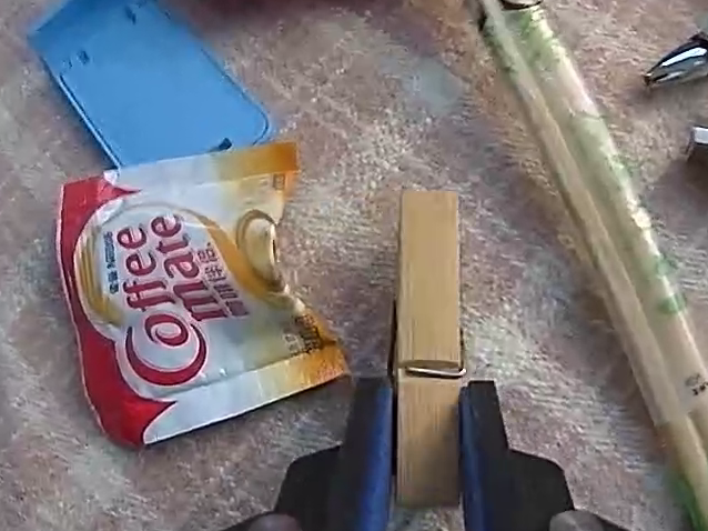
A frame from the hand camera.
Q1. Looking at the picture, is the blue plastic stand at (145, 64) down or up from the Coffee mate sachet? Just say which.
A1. up

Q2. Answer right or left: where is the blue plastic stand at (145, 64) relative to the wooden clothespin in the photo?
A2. left

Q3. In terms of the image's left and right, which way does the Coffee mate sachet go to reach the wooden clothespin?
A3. right

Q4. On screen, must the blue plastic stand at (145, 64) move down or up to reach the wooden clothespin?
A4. down

